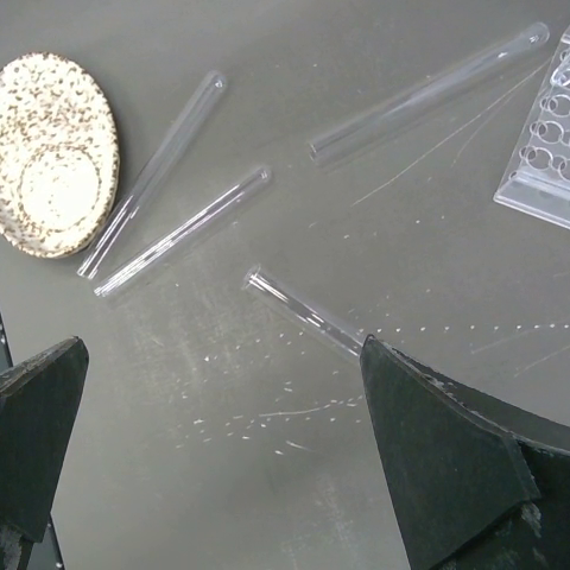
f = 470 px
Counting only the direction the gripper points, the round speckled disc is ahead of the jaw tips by 23.2 centimetres.
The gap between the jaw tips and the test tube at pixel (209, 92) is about 26.1 centimetres.
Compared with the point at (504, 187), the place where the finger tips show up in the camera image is lower.
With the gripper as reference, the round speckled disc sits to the left.
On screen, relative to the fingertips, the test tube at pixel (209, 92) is higher.
